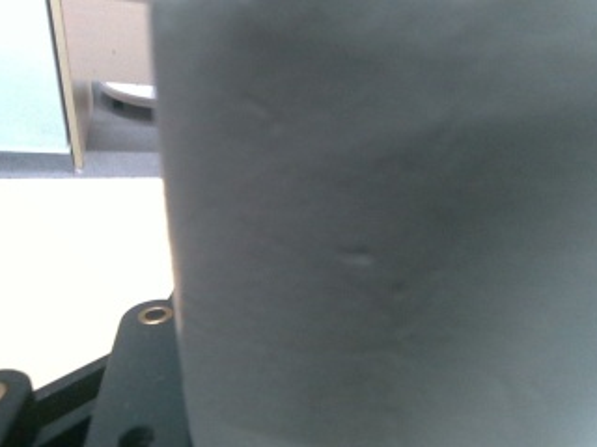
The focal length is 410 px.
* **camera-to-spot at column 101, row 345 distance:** 25.3 centimetres
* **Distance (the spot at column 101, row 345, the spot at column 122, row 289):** 4.9 centimetres
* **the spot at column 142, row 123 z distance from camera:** 169.7 centimetres
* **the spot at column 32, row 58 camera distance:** 112.1 centimetres
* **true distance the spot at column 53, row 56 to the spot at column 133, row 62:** 23.4 centimetres
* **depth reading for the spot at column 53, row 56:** 113.9 centimetres
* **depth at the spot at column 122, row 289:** 29.2 centimetres
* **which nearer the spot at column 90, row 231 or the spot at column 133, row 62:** The spot at column 90, row 231
